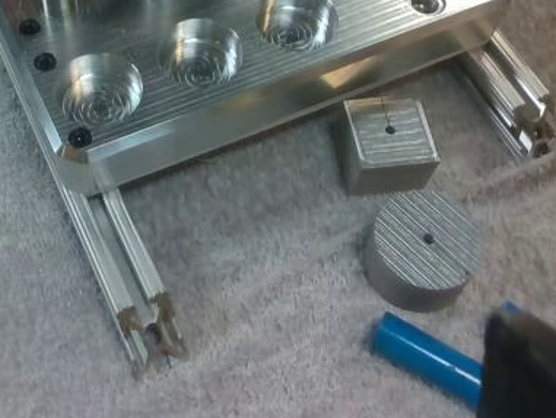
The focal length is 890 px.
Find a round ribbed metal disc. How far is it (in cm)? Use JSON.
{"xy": [423, 243], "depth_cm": 38.8}
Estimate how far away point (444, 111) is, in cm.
45.8
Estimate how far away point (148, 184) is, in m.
0.43
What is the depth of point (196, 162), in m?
0.44
